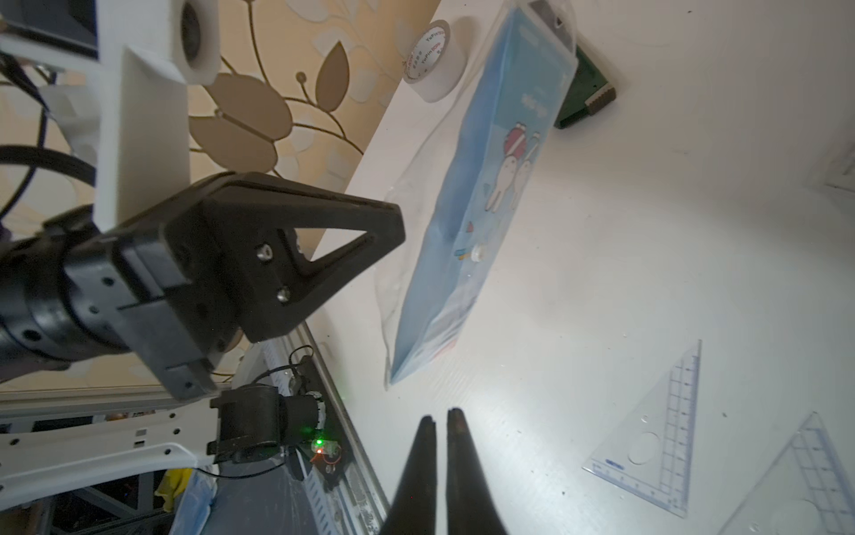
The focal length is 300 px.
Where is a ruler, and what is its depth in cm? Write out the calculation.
Position in the image: (642, 459)
Opposite edges: (632, 493), (699, 359)
Apparent size = sqrt((699 - 632)**2 + (493 - 359)**2) = 150 px
Physical size ~ 10.8 cm
Distance from the camera = focal length * physical size / apparent size = 300 * 10.8 / 150 = 21.6 cm
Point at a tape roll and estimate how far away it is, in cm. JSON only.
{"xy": [434, 65], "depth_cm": 43.2}
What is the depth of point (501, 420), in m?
0.30
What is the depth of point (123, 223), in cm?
11.5
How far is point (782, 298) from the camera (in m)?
0.20
